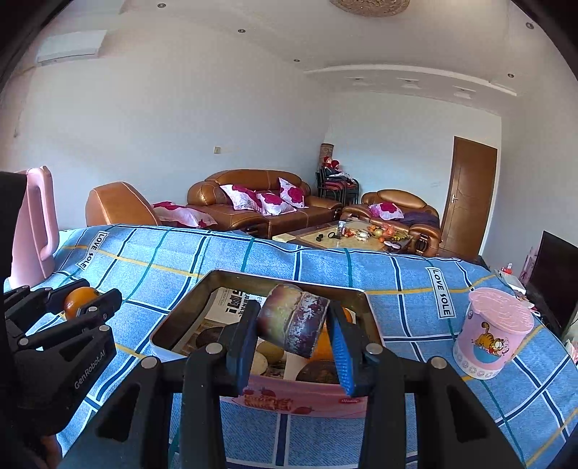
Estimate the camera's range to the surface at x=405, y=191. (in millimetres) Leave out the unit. 3394
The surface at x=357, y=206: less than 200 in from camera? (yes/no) Yes.
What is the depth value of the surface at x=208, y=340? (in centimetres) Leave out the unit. 18.8
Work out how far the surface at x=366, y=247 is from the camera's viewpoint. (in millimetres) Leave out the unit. 1559
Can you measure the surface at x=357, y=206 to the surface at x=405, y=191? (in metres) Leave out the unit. 0.980
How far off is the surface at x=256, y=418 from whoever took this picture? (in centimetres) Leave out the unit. 14.1
